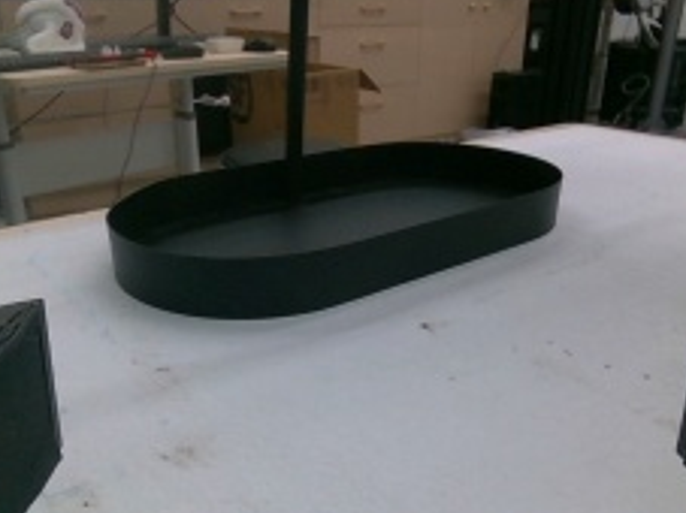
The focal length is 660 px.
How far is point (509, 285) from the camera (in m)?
0.36
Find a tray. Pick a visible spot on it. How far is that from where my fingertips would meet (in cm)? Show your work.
Where the fingertips would meet: pixel (358, 336), depth ≈ 11.4 cm
Tray: pixel (276, 239), depth ≈ 40.7 cm
Ahead = object depth - fingertip depth = 40.7 - 11.4 = 29.3 cm
Right of the fingertips ≈ -2.6 cm
Down from the fingertips ≈ -4.1 cm
Straight-line distance = sqrt(ahead^2 + right^2 + down^2) = sqrt(29.3^2 + (-2.6)^2 + (-4.1)^2) = 29.7 cm
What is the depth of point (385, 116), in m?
2.31
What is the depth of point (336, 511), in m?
0.19
